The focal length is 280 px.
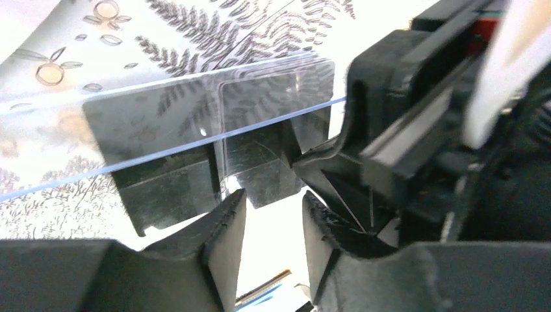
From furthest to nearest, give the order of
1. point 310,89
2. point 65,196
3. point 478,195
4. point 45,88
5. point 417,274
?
point 310,89 > point 65,196 > point 45,88 > point 478,195 > point 417,274

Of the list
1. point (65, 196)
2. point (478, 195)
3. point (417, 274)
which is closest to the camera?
point (417, 274)

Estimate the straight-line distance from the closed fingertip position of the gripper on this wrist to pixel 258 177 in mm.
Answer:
48

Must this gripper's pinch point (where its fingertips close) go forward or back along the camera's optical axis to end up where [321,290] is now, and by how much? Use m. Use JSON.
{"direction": "back", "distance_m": 0.069}

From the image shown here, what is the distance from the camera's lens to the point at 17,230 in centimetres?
13.1

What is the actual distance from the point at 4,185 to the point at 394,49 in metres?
0.16

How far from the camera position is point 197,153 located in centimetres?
16.2

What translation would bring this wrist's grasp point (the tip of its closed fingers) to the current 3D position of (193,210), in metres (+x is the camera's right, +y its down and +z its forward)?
(-0.052, 0.015, 0.032)

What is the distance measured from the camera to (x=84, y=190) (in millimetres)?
138

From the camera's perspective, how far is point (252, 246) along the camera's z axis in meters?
0.24

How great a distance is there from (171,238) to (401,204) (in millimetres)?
62

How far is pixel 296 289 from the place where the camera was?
0.32 meters

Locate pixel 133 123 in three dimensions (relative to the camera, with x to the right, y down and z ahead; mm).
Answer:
(-69, -17, 134)

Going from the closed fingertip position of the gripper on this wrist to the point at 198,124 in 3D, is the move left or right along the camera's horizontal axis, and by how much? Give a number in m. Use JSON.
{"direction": "left", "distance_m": 0.040}

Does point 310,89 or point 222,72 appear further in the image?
point 310,89

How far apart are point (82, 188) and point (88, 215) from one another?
0.02 meters

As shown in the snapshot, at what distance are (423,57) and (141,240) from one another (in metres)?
0.18

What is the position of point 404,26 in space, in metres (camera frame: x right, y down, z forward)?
(0.090, -0.094, 0.196)

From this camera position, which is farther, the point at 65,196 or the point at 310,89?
the point at 310,89

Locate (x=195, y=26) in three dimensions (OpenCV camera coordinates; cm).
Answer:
(-3.7, -6.1, 12.7)

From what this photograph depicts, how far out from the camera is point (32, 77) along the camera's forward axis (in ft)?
0.35

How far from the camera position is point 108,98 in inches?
4.86

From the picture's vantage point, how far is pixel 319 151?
0.462 feet

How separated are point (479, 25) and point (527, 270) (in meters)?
0.06

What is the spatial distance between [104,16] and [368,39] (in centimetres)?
15.1

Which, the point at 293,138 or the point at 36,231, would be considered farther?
the point at 293,138

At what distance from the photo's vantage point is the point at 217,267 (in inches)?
2.98
